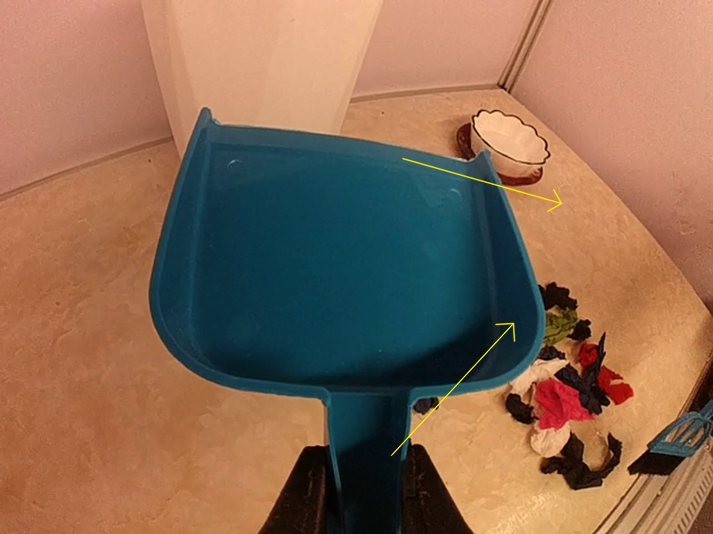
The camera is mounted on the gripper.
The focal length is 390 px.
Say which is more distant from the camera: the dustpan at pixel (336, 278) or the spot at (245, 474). the spot at (245, 474)
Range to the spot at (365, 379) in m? about 0.113 metres
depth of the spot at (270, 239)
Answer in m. about 0.129 metres
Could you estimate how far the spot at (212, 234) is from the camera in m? about 0.126 metres
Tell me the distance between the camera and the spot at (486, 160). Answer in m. about 0.161 metres
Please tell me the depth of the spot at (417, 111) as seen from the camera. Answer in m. about 0.661 metres
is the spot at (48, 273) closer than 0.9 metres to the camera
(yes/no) yes
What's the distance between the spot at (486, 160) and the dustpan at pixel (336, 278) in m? about 0.087 metres
